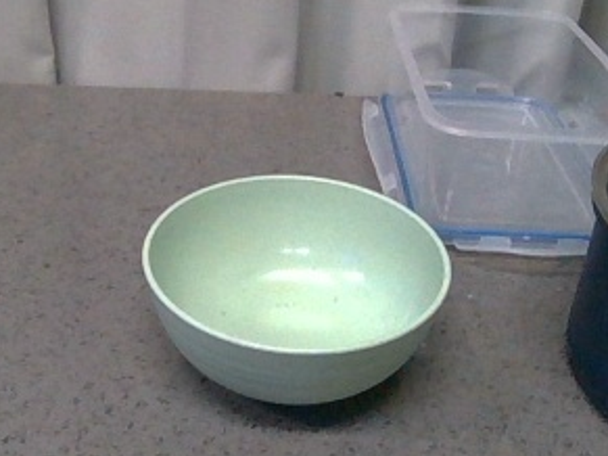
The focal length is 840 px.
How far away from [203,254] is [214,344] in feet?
0.288

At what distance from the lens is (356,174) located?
56.1 cm

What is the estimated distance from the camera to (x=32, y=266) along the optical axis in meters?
0.448

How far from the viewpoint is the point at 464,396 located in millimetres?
388

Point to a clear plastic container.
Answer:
[512,124]

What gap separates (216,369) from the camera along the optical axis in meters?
0.341

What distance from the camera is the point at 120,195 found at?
518 mm

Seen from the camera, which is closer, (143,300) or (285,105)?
(143,300)

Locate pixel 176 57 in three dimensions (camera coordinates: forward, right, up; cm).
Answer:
(65.3, -10.2, 13.6)

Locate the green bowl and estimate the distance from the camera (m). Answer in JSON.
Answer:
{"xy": [297, 287], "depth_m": 0.428}

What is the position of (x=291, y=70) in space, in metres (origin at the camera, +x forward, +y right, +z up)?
(0.670, -0.011, 0.127)

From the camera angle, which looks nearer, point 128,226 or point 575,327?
point 575,327

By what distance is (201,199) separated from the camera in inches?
15.96

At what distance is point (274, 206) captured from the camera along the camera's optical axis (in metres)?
0.427

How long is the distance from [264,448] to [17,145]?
32.6cm

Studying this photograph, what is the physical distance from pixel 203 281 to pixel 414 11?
0.325 m

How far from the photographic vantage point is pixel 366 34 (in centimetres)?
65.8

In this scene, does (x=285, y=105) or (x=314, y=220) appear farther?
(x=285, y=105)

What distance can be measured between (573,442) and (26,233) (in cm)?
31.0
